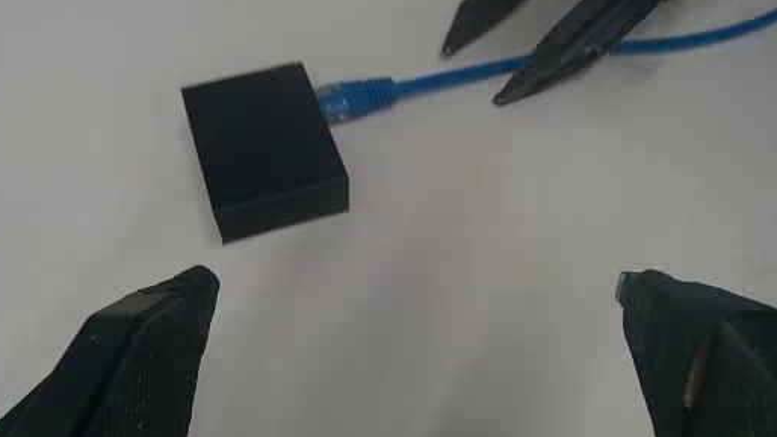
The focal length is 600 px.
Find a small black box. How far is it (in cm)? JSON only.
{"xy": [274, 173], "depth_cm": 18.6}
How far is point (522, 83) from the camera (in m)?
0.217
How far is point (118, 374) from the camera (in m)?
0.067
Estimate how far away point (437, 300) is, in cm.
18.4
